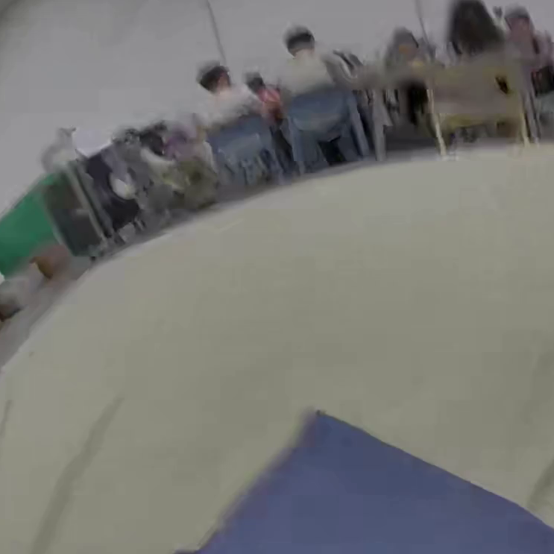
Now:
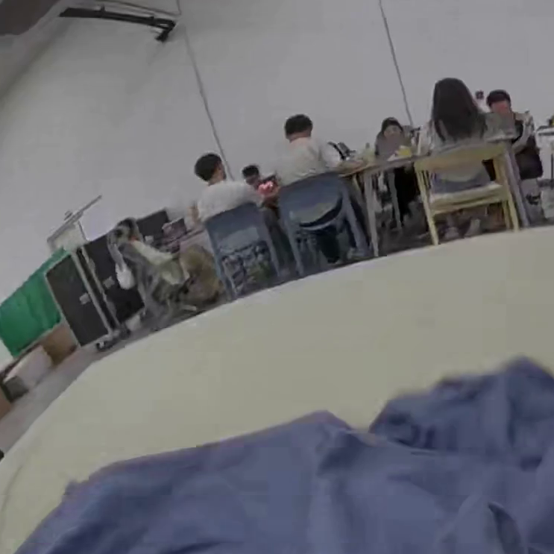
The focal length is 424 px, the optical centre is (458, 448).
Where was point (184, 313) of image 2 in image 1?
[181, 219]
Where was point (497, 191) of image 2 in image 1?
[509, 109]
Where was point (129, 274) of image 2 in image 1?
[127, 183]
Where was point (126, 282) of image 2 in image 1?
[123, 192]
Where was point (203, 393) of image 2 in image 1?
[207, 284]
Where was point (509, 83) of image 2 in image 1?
[531, 4]
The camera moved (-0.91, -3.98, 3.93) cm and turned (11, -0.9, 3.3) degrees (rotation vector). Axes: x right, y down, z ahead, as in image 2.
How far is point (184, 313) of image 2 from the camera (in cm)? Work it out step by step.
In image 1: (181, 219)
Lens distortion: too large to triangulate
Estimated depth ≈ 350.9 cm
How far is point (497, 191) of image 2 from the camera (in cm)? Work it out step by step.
In image 1: (509, 109)
Lens distortion: too large to triangulate
Estimated depth ≈ 234.6 cm
